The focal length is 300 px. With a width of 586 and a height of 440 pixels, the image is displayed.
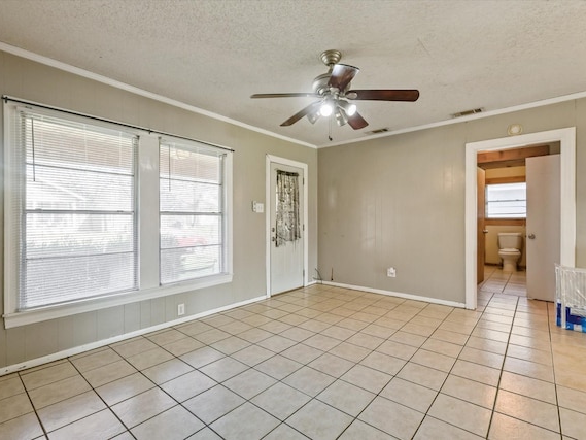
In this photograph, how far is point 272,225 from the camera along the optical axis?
471 centimetres

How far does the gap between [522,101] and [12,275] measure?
537 centimetres

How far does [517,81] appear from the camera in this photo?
300 cm

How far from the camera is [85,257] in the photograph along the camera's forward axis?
2.77 metres

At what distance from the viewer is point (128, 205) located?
10.1 ft

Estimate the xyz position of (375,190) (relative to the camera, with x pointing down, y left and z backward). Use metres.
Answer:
(-0.49, -1.35, -4.90)

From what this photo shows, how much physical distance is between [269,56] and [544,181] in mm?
4369

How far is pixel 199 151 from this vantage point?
3.73m

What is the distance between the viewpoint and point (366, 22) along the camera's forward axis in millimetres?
2060

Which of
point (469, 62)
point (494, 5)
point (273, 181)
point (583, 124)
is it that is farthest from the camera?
point (273, 181)

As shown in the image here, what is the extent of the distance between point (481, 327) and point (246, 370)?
2667 millimetres

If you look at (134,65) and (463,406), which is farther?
(134,65)

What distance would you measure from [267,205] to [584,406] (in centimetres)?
379

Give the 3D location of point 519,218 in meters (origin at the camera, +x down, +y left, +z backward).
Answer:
(-0.02, -5.30, -7.02)

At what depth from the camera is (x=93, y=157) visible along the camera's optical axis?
2.83 metres

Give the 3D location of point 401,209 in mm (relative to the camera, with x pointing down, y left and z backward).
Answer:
(-157, -1672, -4624)

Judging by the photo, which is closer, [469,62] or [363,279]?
[469,62]

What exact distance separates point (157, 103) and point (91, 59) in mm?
787

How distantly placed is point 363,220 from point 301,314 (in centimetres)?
204

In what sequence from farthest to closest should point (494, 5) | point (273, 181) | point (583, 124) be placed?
point (273, 181) → point (583, 124) → point (494, 5)

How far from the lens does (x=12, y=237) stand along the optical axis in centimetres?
238

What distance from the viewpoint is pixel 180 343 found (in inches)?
116

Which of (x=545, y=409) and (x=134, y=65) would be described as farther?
(x=134, y=65)
